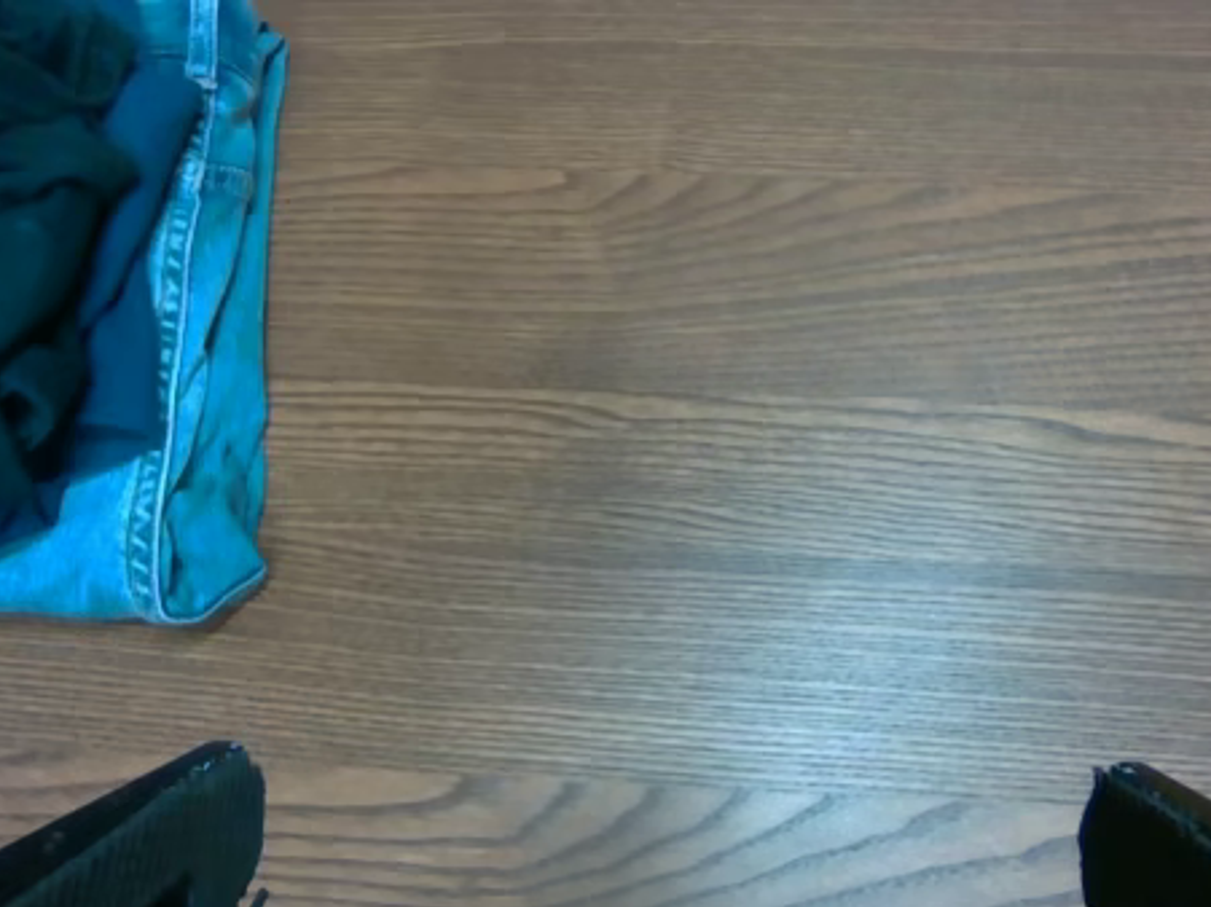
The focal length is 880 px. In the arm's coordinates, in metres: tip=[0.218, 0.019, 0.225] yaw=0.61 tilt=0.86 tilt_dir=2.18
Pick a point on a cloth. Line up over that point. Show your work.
Cloth: at (149, 554)
Going straight down, the gripper lands at: (673, 833)
Gap right in the image ≈ -0.195 m
Gap up in the image ≈ 0.091 m
Image right, in the arm's axes = (cos(yaw), sin(yaw)) = (cos(0.61), sin(0.61)) = (0.820, 0.573)
Image up, in the arm's axes = (-sin(yaw), cos(yaw)) = (-0.573, 0.820)
Move = gap right × image right + gap up × image up = -0.195 × (0.820, 0.573) + 0.091 × (-0.573, 0.820) = (-0.212, -0.037) m
New position = tip + move = (0.218, 0.019) + (-0.212, -0.037) = (0.006, -0.018) m
Distance to move = √((-0.212)² + (-0.037)²) = 0.215 m
Already lined up (within 0.02 m)? 0.215 ≥ 0.02, so no
